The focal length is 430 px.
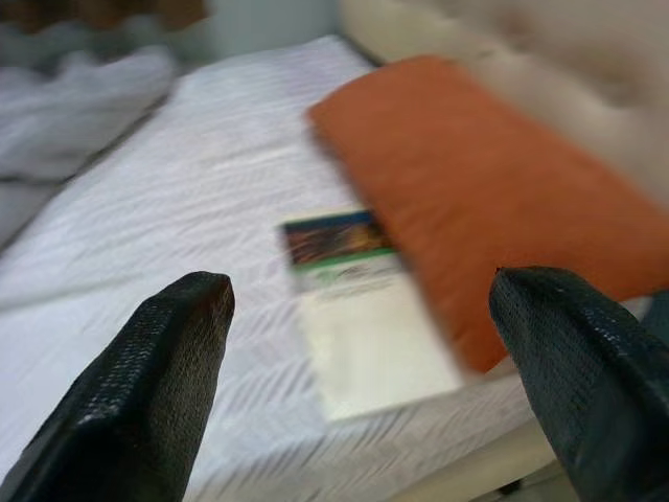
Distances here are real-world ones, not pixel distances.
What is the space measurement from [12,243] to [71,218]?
0.252ft

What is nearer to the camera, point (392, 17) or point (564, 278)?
point (564, 278)

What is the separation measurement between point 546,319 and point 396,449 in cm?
39.6

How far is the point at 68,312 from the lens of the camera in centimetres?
47.0

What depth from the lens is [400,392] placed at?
1.319 feet

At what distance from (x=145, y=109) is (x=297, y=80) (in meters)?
0.31

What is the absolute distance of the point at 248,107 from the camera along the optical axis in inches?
32.69

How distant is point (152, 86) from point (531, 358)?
0.93m

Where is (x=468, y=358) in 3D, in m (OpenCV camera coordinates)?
(0.114, 0.094, 0.371)

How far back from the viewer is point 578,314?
0.235ft

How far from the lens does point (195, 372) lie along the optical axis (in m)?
0.08

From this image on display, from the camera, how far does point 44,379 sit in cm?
40.8

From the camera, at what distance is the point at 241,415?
38.6cm

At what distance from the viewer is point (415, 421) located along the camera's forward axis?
414 millimetres

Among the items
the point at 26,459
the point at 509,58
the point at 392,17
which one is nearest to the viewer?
the point at 26,459

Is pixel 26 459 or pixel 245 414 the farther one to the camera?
pixel 245 414

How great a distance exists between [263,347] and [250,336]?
0.02 metres

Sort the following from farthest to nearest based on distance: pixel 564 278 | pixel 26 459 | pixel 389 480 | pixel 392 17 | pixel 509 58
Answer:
pixel 392 17 > pixel 509 58 > pixel 389 480 > pixel 564 278 > pixel 26 459

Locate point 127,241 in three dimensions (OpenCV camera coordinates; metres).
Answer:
(-0.280, -0.014, 0.558)

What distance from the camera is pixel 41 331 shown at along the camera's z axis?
0.45m

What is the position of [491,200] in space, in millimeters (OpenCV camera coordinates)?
(150, -50, 416)

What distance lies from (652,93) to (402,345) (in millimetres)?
337

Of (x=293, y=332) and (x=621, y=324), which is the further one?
(x=293, y=332)
